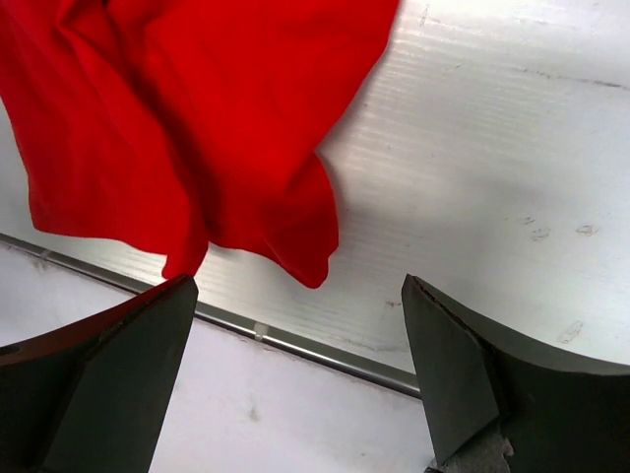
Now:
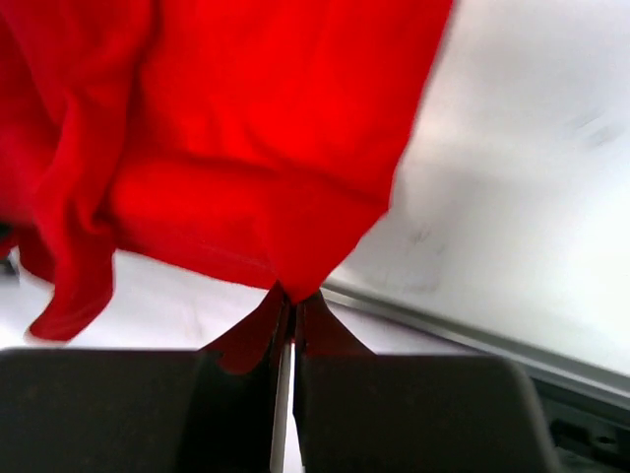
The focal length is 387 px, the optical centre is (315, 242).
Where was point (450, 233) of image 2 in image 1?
hidden
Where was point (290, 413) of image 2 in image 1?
moved
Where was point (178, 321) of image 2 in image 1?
hidden
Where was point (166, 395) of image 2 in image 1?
on the gripper
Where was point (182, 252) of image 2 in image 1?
hidden
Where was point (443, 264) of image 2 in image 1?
hidden
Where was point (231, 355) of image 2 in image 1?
on the gripper
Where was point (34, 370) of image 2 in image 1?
on the gripper
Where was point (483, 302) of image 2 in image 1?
hidden
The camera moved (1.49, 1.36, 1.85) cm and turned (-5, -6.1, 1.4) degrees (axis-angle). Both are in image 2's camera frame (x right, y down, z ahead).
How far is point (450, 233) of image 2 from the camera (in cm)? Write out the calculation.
Match in image 1: hidden, so can't triangulate
Depth ≈ 15.9 cm
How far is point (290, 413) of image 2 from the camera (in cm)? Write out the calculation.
Match in image 1: it moved, so can't triangulate
Depth ≈ 5.2 cm
